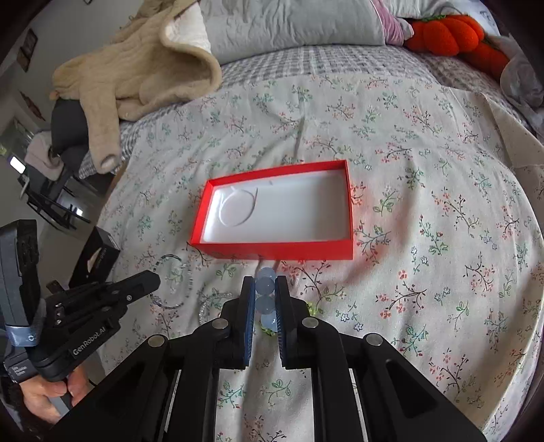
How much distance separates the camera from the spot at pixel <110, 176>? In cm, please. 68.6 cm.
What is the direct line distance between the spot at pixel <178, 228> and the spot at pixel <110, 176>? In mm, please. 664 mm.
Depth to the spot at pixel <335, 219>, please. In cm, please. 19.7 cm.
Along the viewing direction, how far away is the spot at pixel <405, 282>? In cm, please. 18.1 cm.
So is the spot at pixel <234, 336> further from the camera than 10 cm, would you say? No.
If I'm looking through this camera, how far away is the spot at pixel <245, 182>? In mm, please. 262 mm.
